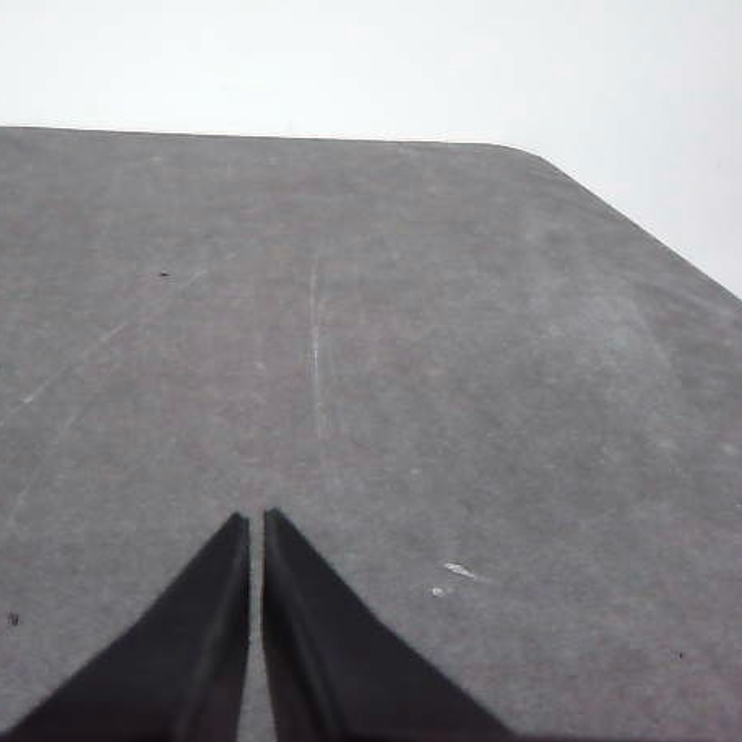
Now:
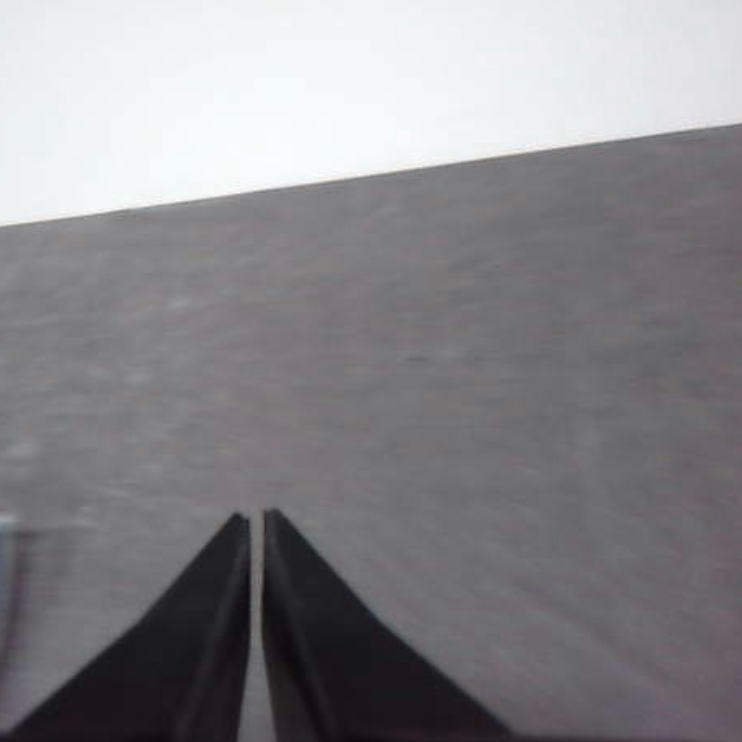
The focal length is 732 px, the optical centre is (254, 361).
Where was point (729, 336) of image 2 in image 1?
[445, 280]
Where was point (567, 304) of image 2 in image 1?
[311, 246]
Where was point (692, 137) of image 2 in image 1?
[427, 147]
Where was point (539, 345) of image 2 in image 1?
[283, 272]
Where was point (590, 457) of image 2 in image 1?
[318, 356]
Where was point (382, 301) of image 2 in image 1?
[136, 226]
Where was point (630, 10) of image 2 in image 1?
[384, 17]
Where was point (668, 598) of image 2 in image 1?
[376, 463]
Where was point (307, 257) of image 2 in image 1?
[63, 185]
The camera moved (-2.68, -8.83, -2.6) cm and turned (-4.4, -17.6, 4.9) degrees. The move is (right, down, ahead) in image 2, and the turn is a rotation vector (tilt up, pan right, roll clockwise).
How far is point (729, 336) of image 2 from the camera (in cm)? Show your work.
In image 1: (445, 280)
Lens distortion: small
Corrected for the turn = (445, 280) rotated by (4.4, 17.6, -4.9) degrees = (708, 177)
Shift in y = 177 - 336 = -159 px
Pixels from centre = 177 - 361 = -184 px
Depth = (focal length * move down - pixels from centre * move ahead) / shift = (732 * (-8.83) - (-184) * (-2.6)) / (-159) = (-6463.56 - 478.4) / (-159) = -6941.96 / (-159) = 43.7 cm
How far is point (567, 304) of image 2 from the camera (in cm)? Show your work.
In image 1: (311, 246)
Lens distortion: small
Corrected for the turn = (311, 246) rotated by (4.4, 17.6, -4.9) degrees = (539, 161)
Shift in y = 161 - 304 = -143 px
Pixels from centre = 161 - 361 = -200 px
Depth = (focal length * move down - pixels from centre * move ahead) / shift = (732 * (-8.83) - (-200) * (-2.6)) / (-143) = (-6463.56 - 520) / (-143) = -6983.56 / (-143) = 48.8 cm
